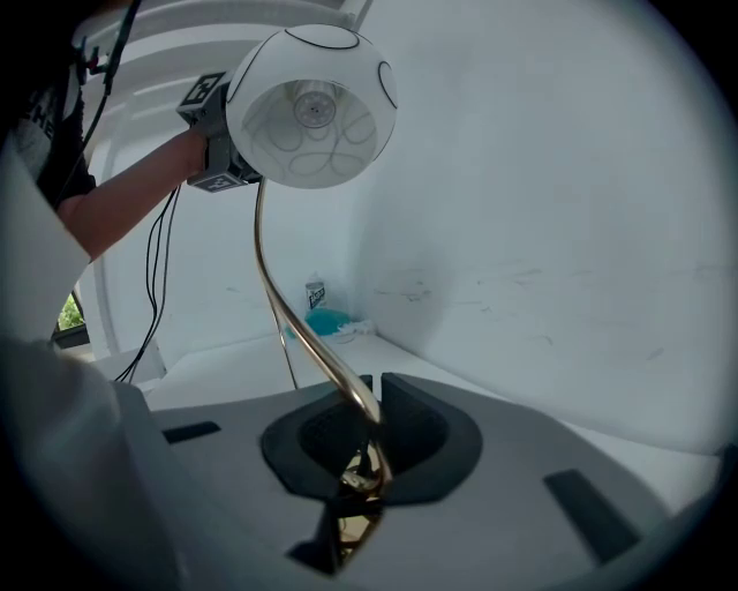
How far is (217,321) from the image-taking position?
0.468 metres

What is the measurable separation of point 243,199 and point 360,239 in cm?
43.4

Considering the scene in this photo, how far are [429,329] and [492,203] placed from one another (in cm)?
24.0

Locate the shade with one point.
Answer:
(310,106)

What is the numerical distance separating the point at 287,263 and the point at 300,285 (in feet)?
0.299

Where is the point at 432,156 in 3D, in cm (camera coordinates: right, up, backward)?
(10.5, 23.3, -24.3)

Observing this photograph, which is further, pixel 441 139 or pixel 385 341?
pixel 385 341

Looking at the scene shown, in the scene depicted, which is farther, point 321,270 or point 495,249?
point 321,270

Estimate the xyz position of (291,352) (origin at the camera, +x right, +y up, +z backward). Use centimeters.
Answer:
(-20.7, -15.4, -41.2)

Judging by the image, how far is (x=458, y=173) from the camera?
0.216m

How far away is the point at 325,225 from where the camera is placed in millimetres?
630

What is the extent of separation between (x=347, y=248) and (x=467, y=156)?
0.445m

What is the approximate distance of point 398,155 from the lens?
12.10 inches

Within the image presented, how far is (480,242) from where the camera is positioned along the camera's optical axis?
0.710ft

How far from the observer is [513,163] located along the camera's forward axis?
5.81 inches

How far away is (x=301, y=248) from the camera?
597mm

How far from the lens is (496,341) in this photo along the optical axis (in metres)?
0.214

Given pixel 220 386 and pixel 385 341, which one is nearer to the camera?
pixel 220 386
